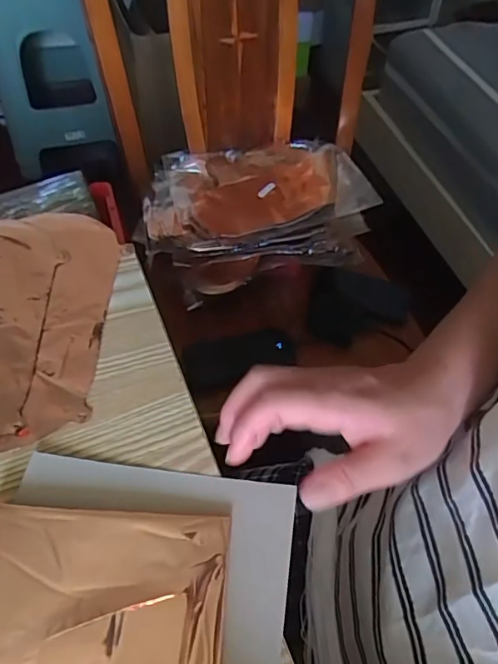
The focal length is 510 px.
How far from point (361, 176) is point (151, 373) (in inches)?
23.91

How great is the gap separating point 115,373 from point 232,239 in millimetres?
460

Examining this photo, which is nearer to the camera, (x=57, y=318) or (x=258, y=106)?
(x=57, y=318)

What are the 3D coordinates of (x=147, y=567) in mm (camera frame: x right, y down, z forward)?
(-55, 132, 269)

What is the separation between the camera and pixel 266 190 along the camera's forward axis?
2.824ft

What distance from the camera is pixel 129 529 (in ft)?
0.921

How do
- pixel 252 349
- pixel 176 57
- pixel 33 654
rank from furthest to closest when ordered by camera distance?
1. pixel 176 57
2. pixel 252 349
3. pixel 33 654

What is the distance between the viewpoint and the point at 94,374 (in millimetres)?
365

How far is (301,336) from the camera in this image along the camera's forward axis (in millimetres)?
786

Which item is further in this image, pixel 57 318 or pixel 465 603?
pixel 57 318

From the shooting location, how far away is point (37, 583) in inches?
10.27

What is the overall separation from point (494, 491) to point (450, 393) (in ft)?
0.202

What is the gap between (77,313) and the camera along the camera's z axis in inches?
15.85

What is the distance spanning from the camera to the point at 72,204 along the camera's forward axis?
31.57 inches

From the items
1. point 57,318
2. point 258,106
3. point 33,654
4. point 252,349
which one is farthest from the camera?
point 258,106

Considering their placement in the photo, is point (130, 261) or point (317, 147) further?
point (317, 147)

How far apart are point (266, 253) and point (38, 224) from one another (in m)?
0.403

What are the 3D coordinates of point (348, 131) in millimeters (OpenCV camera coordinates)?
(182, -345, 973)

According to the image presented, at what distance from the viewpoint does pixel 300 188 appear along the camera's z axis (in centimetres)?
85.7

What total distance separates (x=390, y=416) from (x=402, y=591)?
12.8 cm

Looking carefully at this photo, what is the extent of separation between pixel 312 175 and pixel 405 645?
72.3cm

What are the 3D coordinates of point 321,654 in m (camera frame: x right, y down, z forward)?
(0.057, 0.257, 0.369)

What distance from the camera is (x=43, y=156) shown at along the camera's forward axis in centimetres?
182.8
